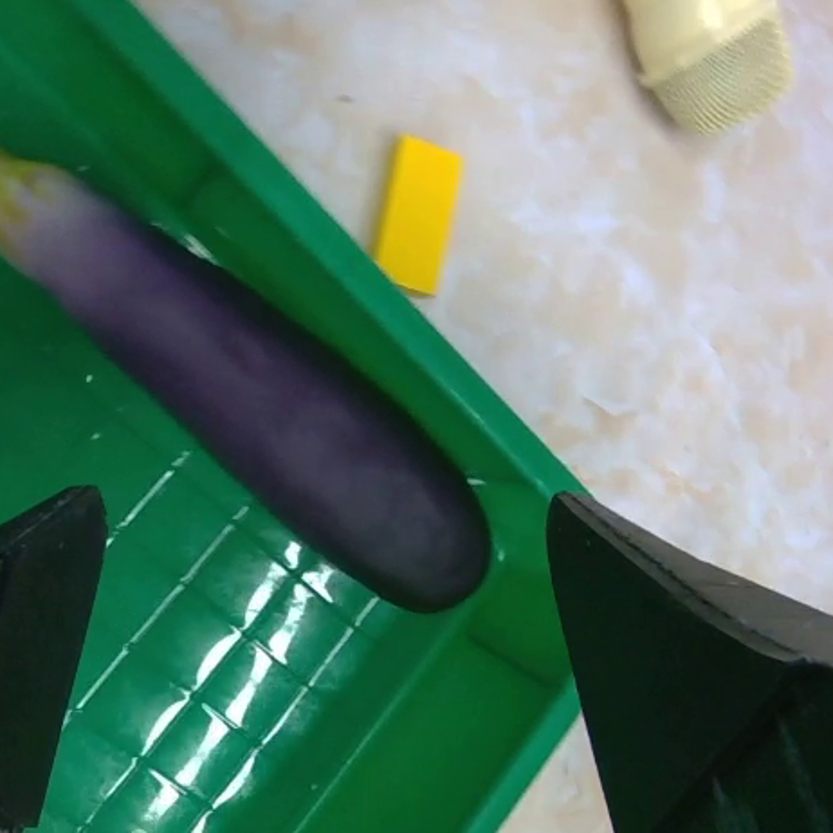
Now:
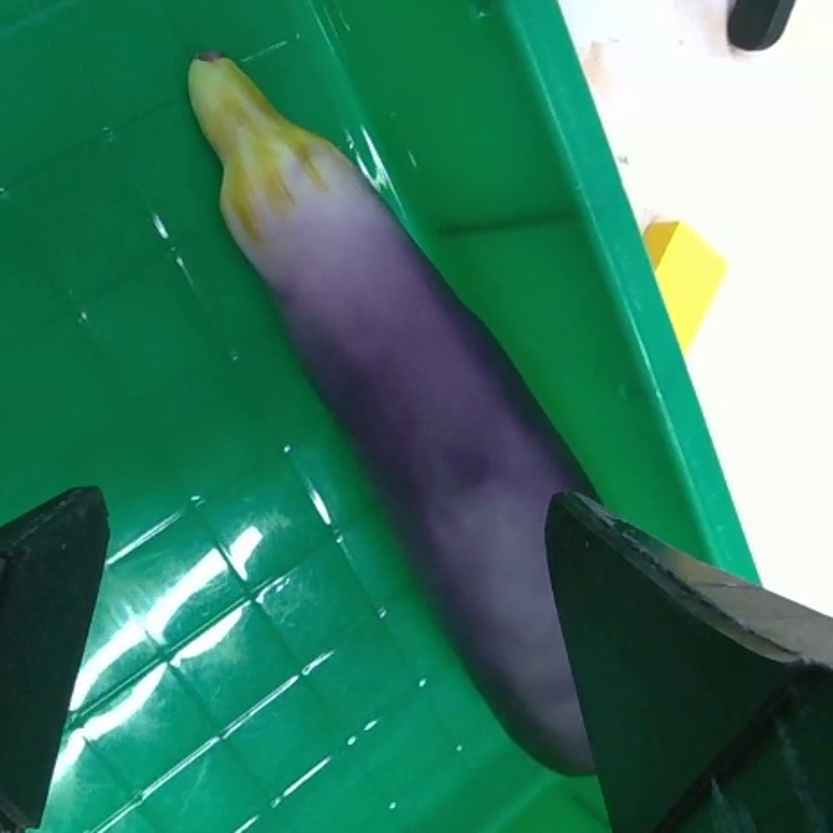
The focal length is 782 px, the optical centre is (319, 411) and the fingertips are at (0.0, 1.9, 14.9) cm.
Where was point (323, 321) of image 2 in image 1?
[85, 302]
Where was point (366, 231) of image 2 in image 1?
[90, 223]
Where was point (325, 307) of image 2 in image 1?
[81, 290]
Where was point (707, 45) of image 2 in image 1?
out of view
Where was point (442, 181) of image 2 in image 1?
[156, 167]
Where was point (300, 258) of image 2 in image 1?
[49, 259]
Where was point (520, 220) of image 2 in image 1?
[203, 180]
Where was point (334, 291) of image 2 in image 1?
[81, 276]
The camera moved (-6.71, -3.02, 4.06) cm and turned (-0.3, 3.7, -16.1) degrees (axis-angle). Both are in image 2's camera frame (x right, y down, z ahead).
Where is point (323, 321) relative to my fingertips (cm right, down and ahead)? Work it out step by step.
Same point in image 1: (85, 302)
Lens distortion: small
Corrected for the turn = (85, 302) rotated by (0.3, -3.7, 16.1) degrees = (70, 227)
Disparity in x = 70 - 323 = -253 px
Pixels from centre = 70 - 319 = -249 px
Depth = (focal length * move right - pixels from centre * move ahead) / disparity = (782 * (-6.71) - (-249) * 4.06) / (-253) = (-5247.22 - (-1010.94)) / (-253) = -4236.28 / (-253) = 16.7 cm
Right of the camera = (x - centre x) * depth / focal length = (323 - 319) * 16.7 / 782 = 0.1 cm
Down from the camera = (y - centre y) * depth / focal length = (321 - 411) * 16.7 / 782 = -1.9 cm
Offset = (right, down, depth) - fingertips = (0.1, -1.9, 16.7) - (0.0, 1.9, 14.9) = (0.1, -3.8, 1.8) cm
Would the fingertips close on that exact spot? no
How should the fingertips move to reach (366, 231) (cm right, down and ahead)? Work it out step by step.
Same point in image 1: (90, 223)
Lens distortion: small
Corrected for the turn = (90, 223) rotated by (0.3, -3.7, 16.1) degrees = (98, 151)
Disparity in x = 98 - 366 = -268 px
Pixels from centre = 98 - 319 = -221 px
Depth = (focal length * move right - pixels from centre * move ahead) / disparity = (782 * (-6.71) - (-221) * 4.06) / (-268) = (-5247.22 - (-897.26)) / (-268) = -4349.96 / (-268) = 16.2 cm
Right of the camera = (x - centre x) * depth / focal length = (366 - 319) * 16.2 / 782 = 1.0 cm
Down from the camera = (y - centre y) * depth / focal length = (231 - 411) * 16.2 / 782 = -3.7 cm
Offset = (right, down, depth) - fingertips = (1.0, -3.7, 16.2) - (0.0, 1.9, 14.9) = (1.0, -5.6, 1.3) cm
Would the fingertips close on that exact spot? no
